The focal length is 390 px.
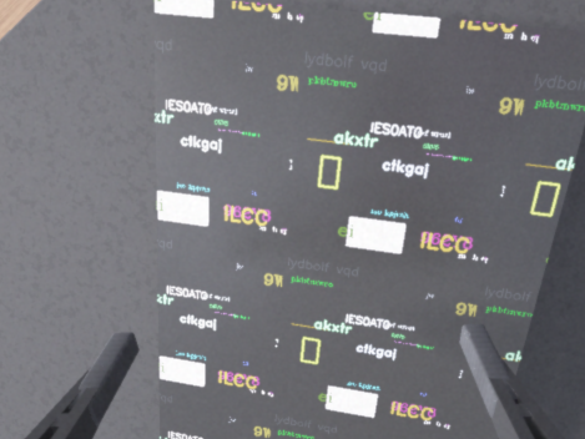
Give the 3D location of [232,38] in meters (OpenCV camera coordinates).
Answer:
(-0.020, -0.063, 0.136)

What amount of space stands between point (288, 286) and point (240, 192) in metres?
0.04

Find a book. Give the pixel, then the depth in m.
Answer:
(351,247), 0.149 m

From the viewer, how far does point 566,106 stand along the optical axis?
0.393 ft

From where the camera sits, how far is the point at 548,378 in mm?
172

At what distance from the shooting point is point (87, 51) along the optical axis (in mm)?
172

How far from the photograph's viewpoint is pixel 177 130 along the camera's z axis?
0.15 m

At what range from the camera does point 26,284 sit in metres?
0.21

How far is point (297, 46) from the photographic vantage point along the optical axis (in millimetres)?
132

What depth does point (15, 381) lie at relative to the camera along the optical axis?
0.24 metres

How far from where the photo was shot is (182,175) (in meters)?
0.15

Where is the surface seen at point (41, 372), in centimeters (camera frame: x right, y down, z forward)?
(-13.6, 8.3, 23.1)
